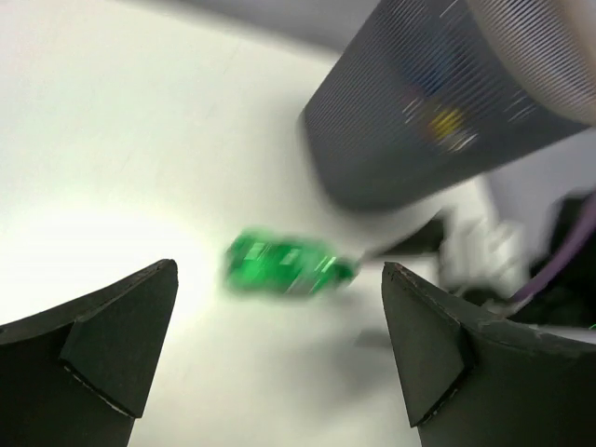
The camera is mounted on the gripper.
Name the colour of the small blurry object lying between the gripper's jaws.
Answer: Bright green
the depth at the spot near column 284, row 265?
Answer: 40.7 centimeters
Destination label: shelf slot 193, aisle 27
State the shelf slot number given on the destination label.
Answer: The shelf slot number is 193.
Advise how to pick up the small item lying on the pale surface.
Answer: Grip gently across its narrow side
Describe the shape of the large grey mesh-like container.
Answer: Roughly cylindrical
